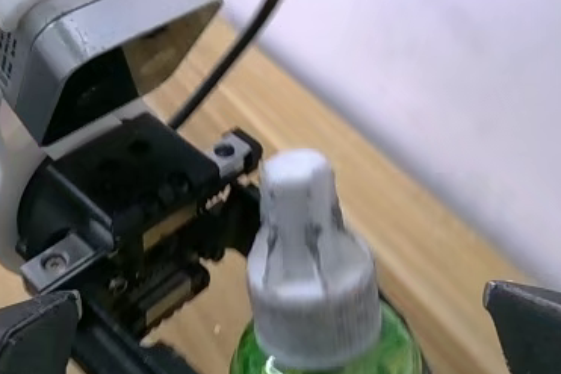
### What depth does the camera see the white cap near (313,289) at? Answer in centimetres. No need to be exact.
13 centimetres

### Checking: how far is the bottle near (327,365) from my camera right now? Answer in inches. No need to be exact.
5 inches

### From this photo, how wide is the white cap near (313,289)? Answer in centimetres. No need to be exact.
3 centimetres

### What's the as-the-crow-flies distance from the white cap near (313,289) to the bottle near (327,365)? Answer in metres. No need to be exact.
0.02 metres

